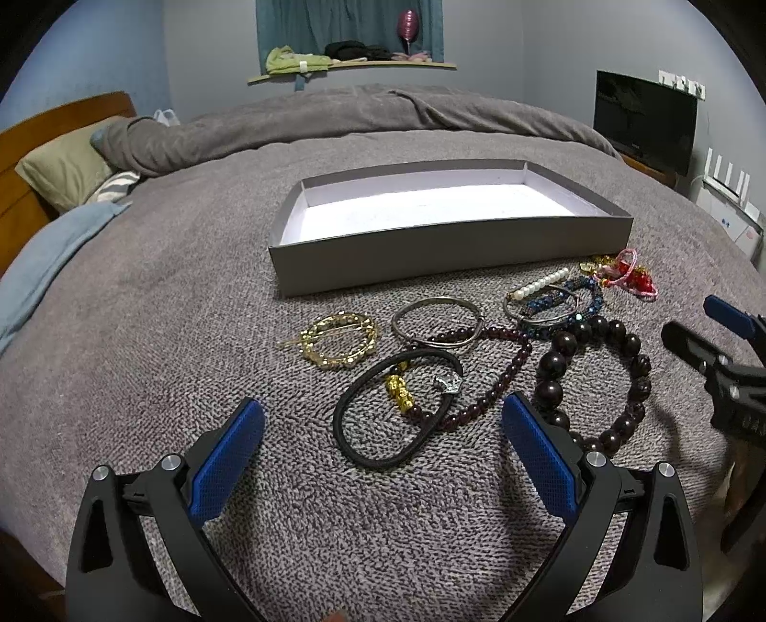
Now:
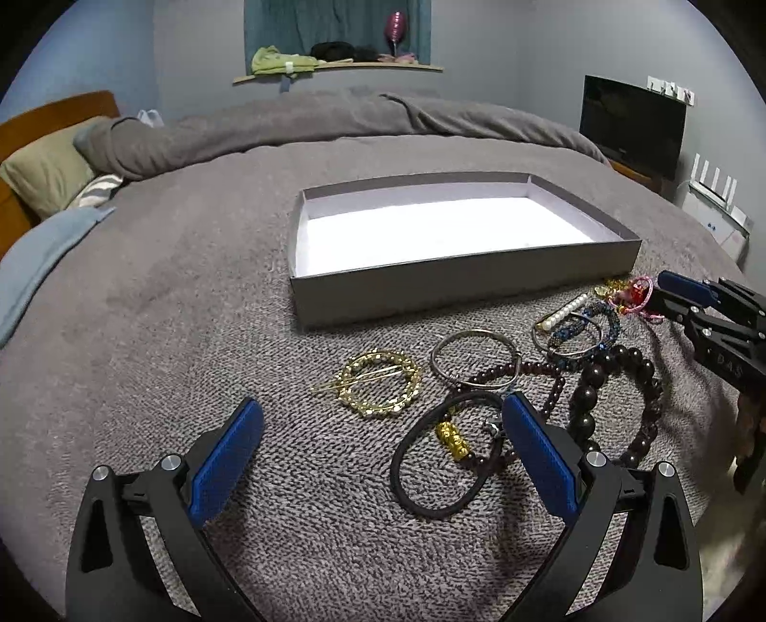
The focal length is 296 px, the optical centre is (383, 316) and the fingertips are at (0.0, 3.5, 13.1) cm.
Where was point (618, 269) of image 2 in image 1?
[610, 249]
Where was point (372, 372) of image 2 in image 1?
[336, 331]
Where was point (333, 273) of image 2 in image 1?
[307, 242]
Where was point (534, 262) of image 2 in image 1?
[512, 234]
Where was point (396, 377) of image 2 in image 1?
[357, 335]
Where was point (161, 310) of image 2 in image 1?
[166, 288]
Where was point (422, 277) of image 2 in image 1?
[396, 246]
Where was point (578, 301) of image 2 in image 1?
[558, 274]
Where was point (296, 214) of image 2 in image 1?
[291, 198]
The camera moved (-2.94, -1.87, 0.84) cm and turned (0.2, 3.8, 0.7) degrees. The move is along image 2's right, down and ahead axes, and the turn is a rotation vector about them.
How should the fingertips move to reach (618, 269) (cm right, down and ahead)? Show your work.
In image 1: (610, 249)
Lens distortion: too large to triangulate
Estimated depth ≈ 19.3 cm
Right of the camera ≈ 20.3 cm
Down from the camera ≈ -4.1 cm
From the fingertips = (right, down, depth) - fingertips = (20.3, -4.1, 19.3) - (0.0, 3.5, 13.1) = (20.3, -7.6, 6.2) cm
Is that point where the fingertips would close? no
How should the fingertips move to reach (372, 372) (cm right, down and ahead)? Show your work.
In image 1: (336, 331)
Lens distortion: small
With the camera's turn undone = (336, 331) rotated by (-0.2, -3.8, -0.7) degrees = (316, 333)
Disparity in x = 316 - 372 = -56 px
Pixels from centre = 316 - 383 = -67 px
Depth = (focal length * move right - pixels from centre * move ahead) / disparity = (296 * (-2.94) - (-67) * 0.84) / (-56) = (-870.24 - (-56.28)) / (-56) = -813.96 / (-56) = 14.5 cm
Right of the camera = (x - centre x) * depth / focal length = (372 - 383) * 14.5 / 296 = -0.5 cm
Down from the camera = (y - centre y) * depth / focal length = (372 - 316) * 14.5 / 296 = 2.7 cm
From the fingertips = (right, down, depth) - fingertips = (-0.5, 2.7, 14.5) - (0.0, 3.5, 13.1) = (-0.5, -0.8, 1.4) cm
Is that point where the fingertips would close? no
